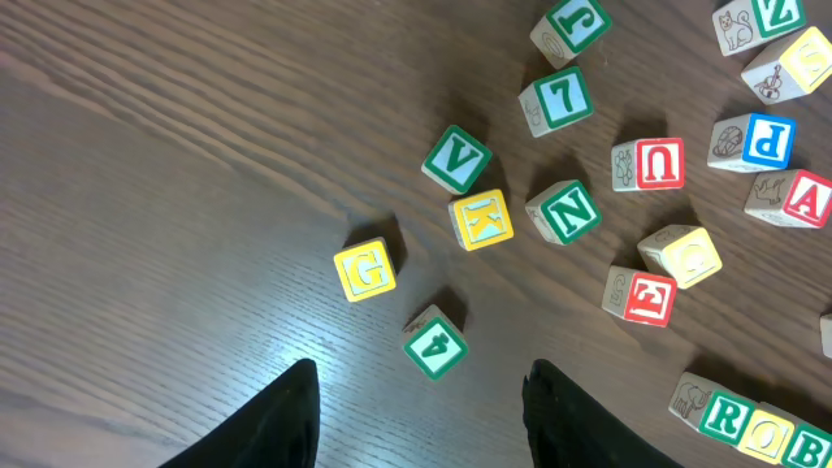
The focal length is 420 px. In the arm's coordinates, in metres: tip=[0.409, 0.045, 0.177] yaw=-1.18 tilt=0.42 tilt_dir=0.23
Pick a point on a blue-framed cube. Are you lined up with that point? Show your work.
Blue-framed cube: at (752, 138)
Where the gripper would land: (398, 281)
Gap right in the picture ≈ 0.214 m
Gap up in the picture ≈ 0.088 m
Picture right, in the arm's axes = (cos(yaw), sin(yaw)) = (cos(-1.18), sin(-1.18)) = (0.381, -0.925)
Picture up, in the arm's axes = (-sin(yaw), cos(yaw)) = (0.925, 0.381)
Move = gap right × picture right + gap up × picture up = 0.214 × (0.381, -0.925) + 0.088 × (0.925, 0.381) = (0.163, -0.164) m
Target = tip + move = (0.409, 0.045) + (0.163, -0.164) = (0.572, -0.119) m
Distance to move = √(0.163² + (-0.164)²) = 0.231 m
Lined up (within 0.02 m)? 0.231 ≥ 0.02, so no
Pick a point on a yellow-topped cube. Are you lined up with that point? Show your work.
Yellow-topped cube: at (362, 260)
Where the gripper would land: (398, 281)
Gap right in the picture ≈ -0.021 m
Gap up in the picture ≈ 0.012 m
Picture right, in the arm's axes = (cos(yaw), sin(yaw)) = (cos(-1.18), sin(-1.18)) = (0.381, -0.925)
Picture up, in the arm's axes = (-sin(yaw), cos(yaw)) = (0.925, 0.381)
Move = gap right × picture right + gap up × picture up = -0.021 × (0.381, -0.925) + 0.012 × (0.925, 0.381) = (0.003, 0.024) m
Target = tip + move = (0.409, 0.045) + (0.003, 0.024) = (0.412, 0.069) m
Distance to move = √(0.003² + 0.024²) = 0.024 m
Lined up (within 0.02 m)? 0.024 ≥ 0.02, so no
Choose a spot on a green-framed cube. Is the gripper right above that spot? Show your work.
Green-framed cube: at (458, 160)
Where the gripper would land: (398, 281)
Gap right in the picture ≈ 0.033 m
Gap up in the picture ≈ 0.071 m
Picture right, in the arm's axes = (cos(yaw), sin(yaw)) = (cos(-1.18), sin(-1.18)) = (0.381, -0.925)
Picture up, in the arm's axes = (-sin(yaw), cos(yaw)) = (0.925, 0.381)
Move = gap right × picture right + gap up × picture up = 0.033 × (0.381, -0.925) + 0.071 × (0.925, 0.381) = (0.078, -0.003) m
Target = tip + move = (0.409, 0.045) + (0.078, -0.003) = (0.487, 0.042) m
Distance to move = √(0.078² + (-0.003)²) = 0.078 m
Lined up (within 0.02 m)? 0.078 ≥ 0.02, so no
